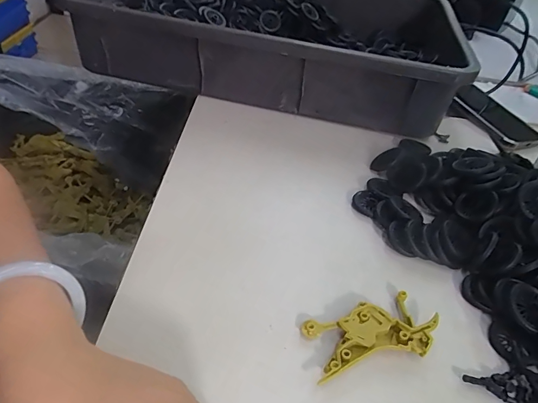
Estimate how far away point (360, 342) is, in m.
0.287
